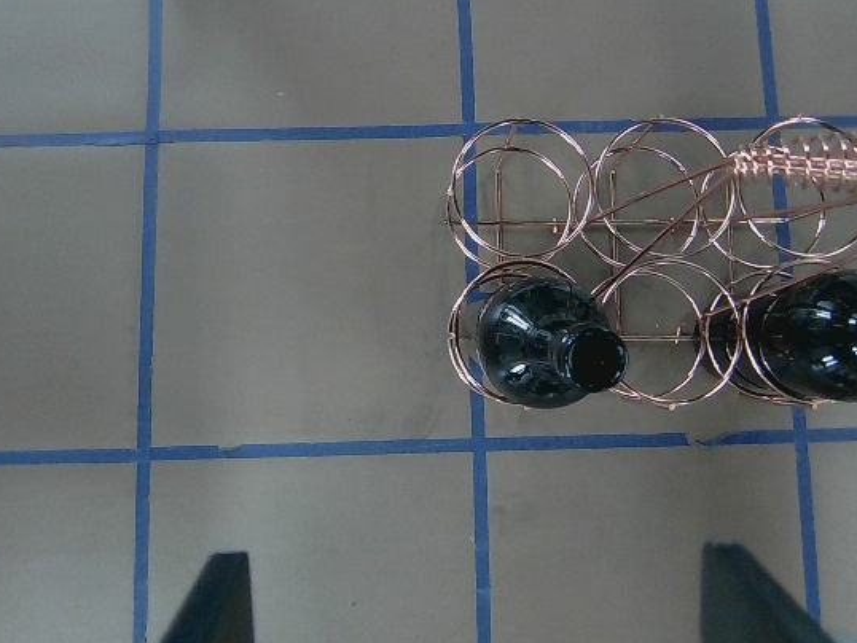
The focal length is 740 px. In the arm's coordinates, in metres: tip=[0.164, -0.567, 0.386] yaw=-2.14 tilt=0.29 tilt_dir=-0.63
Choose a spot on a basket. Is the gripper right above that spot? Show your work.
Basket: pixel (843, 163)
Spot straight below the gripper: (428, 462)
Error right in the image ≈ 0.129 m
Error up in the image ≈ 0.109 m
Image right, in the arm's axes = (cos(yaw), sin(yaw)) = (cos(-2.14), sin(-2.14)) = (-0.539, -0.842)
Image up, in the arm's axes = (-sin(yaw), cos(yaw)) = (0.842, -0.539)
Move = error right · image right + error up · image up = 0.129 · (-0.539, -0.842) + 0.109 · (0.842, -0.539) = (0.022, -0.167) m
Target = tip + move = (0.164, -0.567) + (0.022, -0.167) = (0.186, -0.734) m
Length of the move = √(0.022² + (-0.167)²) = 0.168 m
Lined up (within 0.02 m)? 0.168 ≥ 0.02, so no
